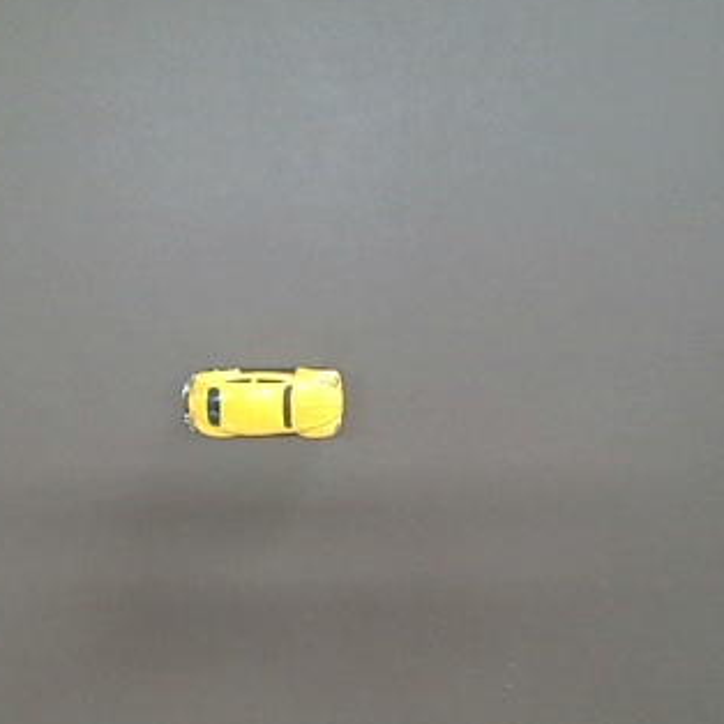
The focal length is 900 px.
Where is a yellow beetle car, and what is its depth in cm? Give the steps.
Position in the image: (224, 402)
Endpoints: (183, 403), (342, 403)
Size in pixels = 342 − 183 = 159 px
True size ≈ 10.9 cm
Distance = focal length × true size ÷ size in pixels = 900 × 10.9 ÷ 159 = 61.7 cm
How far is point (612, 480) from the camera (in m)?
0.637
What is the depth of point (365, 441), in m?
0.638
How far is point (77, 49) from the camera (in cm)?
60.0
